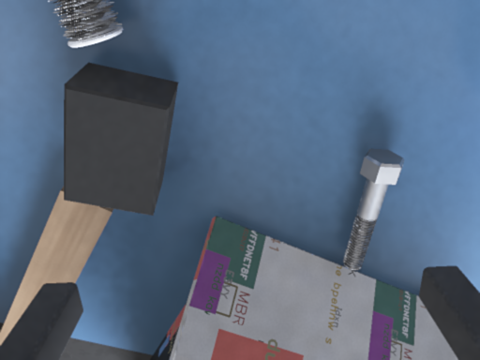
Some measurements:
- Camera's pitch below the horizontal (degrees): 58
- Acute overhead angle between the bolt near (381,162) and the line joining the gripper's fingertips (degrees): 83
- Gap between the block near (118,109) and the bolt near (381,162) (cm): 8
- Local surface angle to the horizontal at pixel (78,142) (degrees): 0
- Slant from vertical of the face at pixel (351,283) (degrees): 35
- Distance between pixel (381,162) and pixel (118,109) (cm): 11
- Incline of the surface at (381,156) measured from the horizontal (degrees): 90
